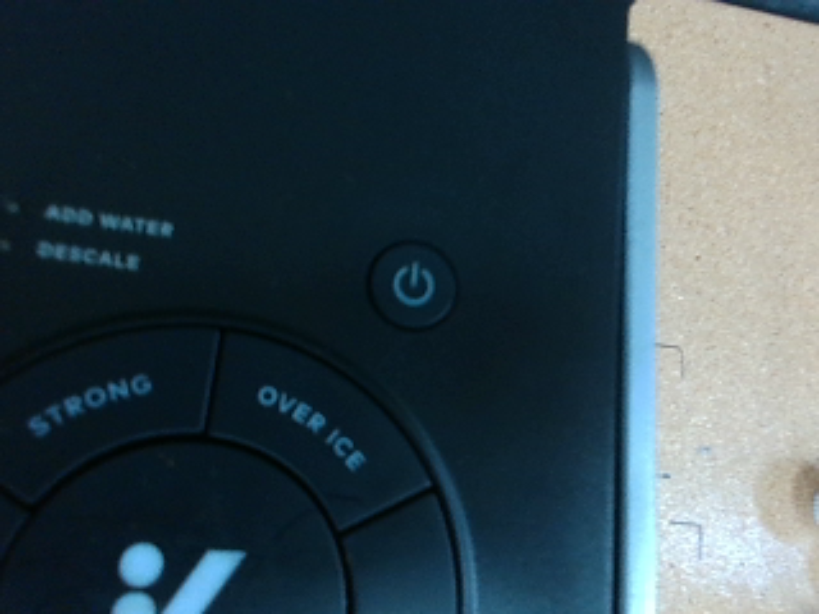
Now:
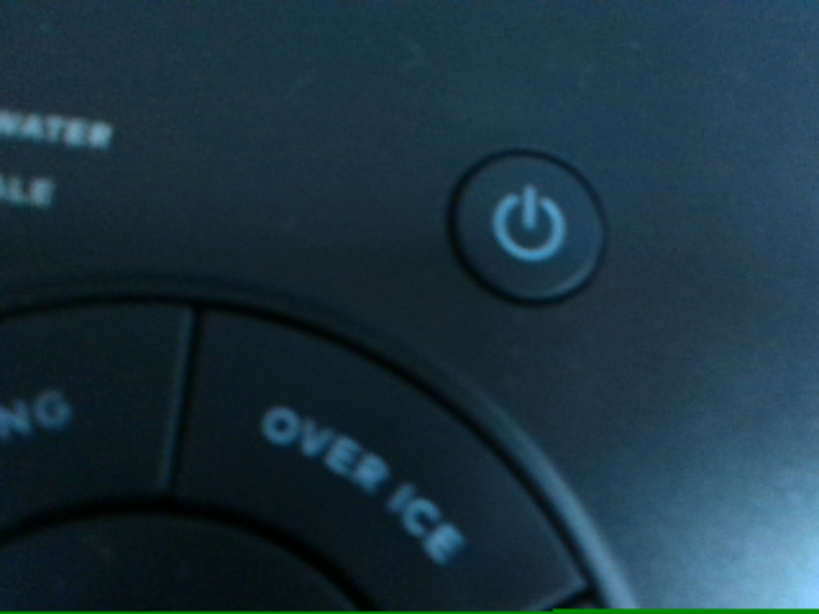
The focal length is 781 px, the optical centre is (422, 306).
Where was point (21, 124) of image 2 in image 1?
[120, 222]
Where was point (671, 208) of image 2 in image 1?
[497, 276]
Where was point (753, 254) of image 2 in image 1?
[543, 304]
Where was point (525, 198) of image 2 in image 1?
[412, 268]
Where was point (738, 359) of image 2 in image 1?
[529, 364]
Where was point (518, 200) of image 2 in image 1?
[408, 269]
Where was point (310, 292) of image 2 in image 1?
[285, 322]
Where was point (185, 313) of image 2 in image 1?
[215, 333]
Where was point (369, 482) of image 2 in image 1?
[315, 427]
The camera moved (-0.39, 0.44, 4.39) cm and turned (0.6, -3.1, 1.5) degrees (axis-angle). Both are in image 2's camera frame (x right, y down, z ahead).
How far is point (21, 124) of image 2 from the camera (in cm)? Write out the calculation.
Match in image 1: (120, 222)
Lens distortion: small
Without the rotation = (120, 222) rotated by (-0.6, 3.1, -1.5) degrees = (166, 239)
Disparity in x = 166 - 21 = 145 px
Pixels from centre = 166 - 422 = -256 px
Depth = (focal length * move right - pixels from centre * move ahead) / disparity = (781 * (-0.39) - (-256) * 4.39) / 145 = (-304.59 - (-1123.84)) / 145 = 819.25 / 145 = 5.7 cm
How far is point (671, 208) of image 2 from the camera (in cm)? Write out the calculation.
Match in image 1: (497, 276)
Lens distortion: small
Without the rotation = (497, 276) rotated by (-0.6, 3.1, -1.5) degrees = (539, 281)
Disparity in x = 539 - 671 = -132 px
Pixels from centre = 539 - 422 = 117 px
Depth = (focal length * move right - pixels from centre * move ahead) / disparity = (781 * (-0.39) - 117 * 4.39) / (-132) = (-304.59 - 513.63) / (-132) = -818.22 / (-132) = 6.2 cm
